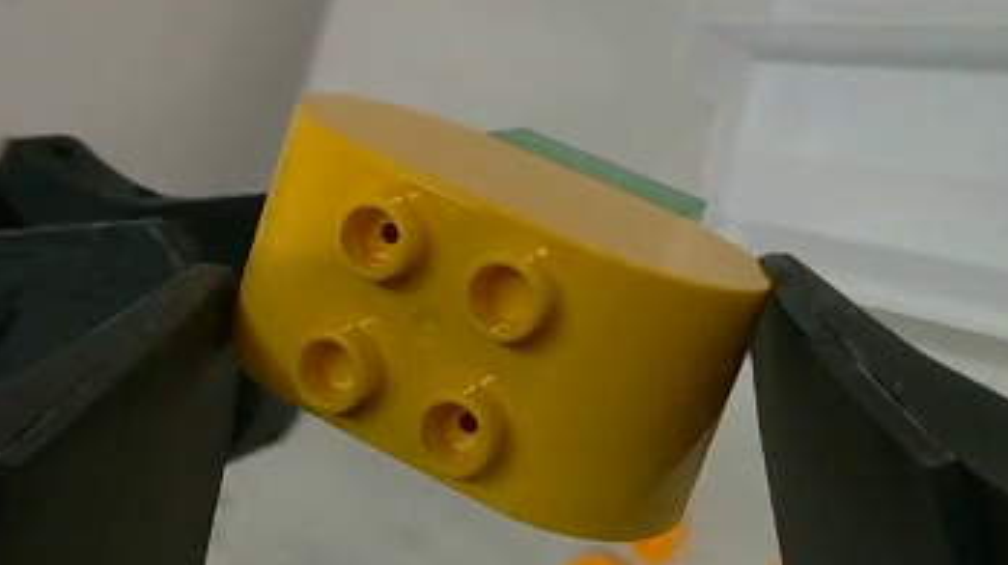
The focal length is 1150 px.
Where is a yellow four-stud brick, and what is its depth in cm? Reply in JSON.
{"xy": [505, 346], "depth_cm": 11.7}
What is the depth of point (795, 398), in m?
0.119
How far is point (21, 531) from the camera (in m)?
0.083
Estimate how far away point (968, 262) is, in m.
0.322
